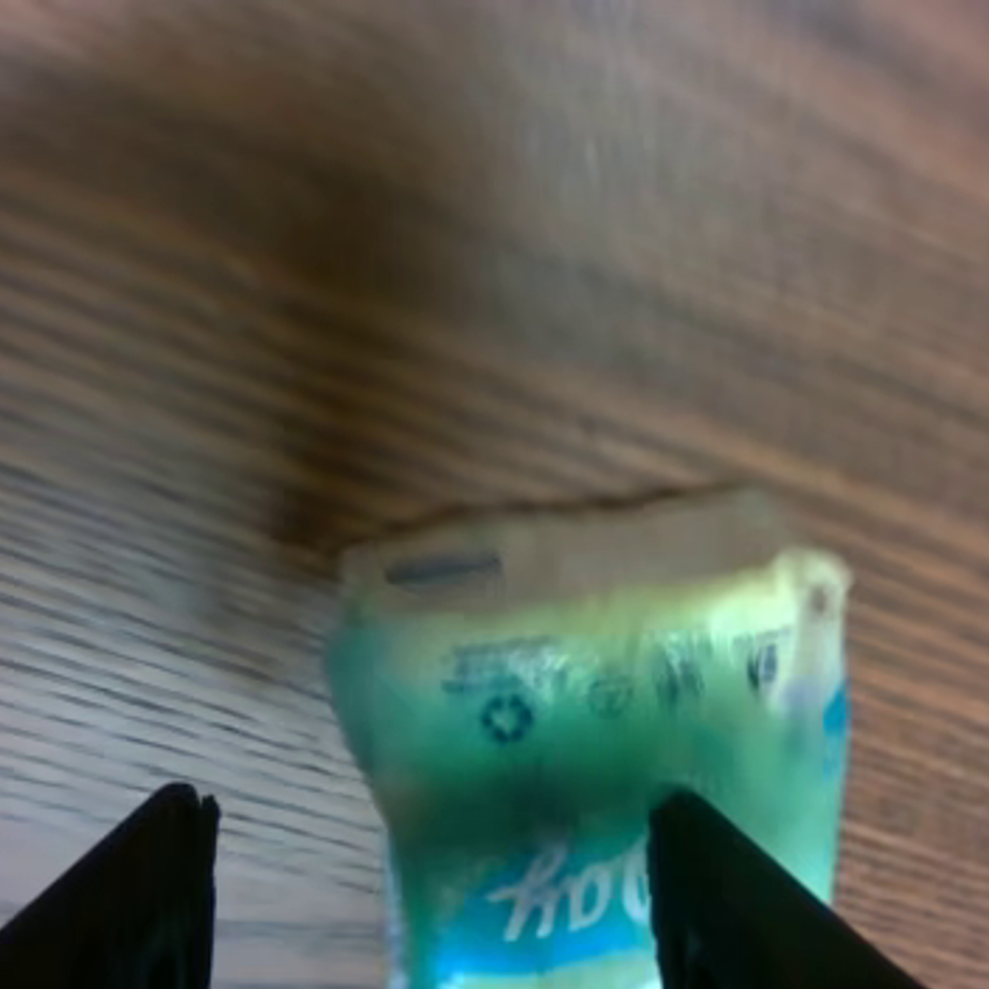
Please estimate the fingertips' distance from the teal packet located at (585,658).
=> 2.3 centimeters from the fingertips.
